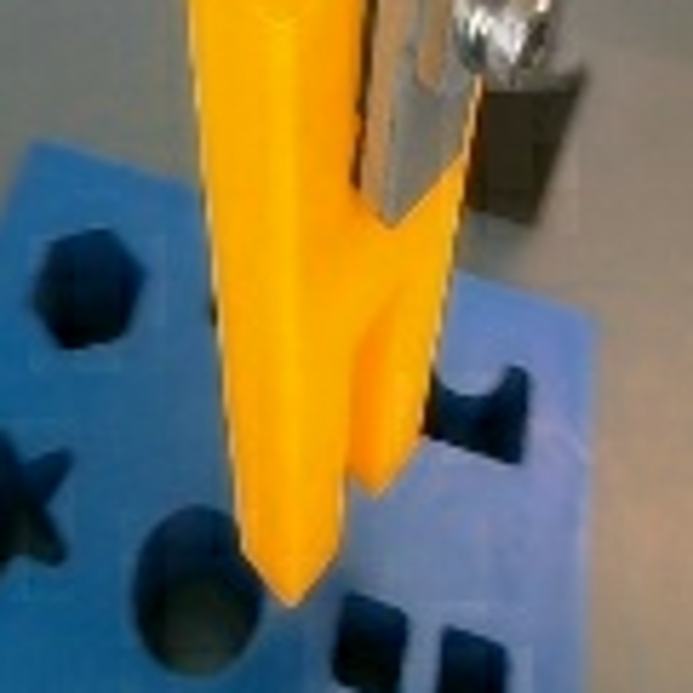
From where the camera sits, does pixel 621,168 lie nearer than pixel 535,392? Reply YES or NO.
NO
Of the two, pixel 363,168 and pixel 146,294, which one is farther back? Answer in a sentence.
Of the pair pixel 363,168 and pixel 146,294, the one farther out is pixel 146,294.
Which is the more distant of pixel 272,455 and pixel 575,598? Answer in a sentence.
Of pixel 272,455 and pixel 575,598, the one sitting further away is pixel 575,598.
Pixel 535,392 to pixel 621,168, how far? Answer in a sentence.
Pixel 621,168 lies at a distance from pixel 535,392 of about 0.156 metres.
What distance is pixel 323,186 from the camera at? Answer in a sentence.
From the lens, pixel 323,186 is about 0.136 metres away.
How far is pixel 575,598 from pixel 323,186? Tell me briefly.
Straight-line distance, pixel 575,598 to pixel 323,186: 0.197 metres.
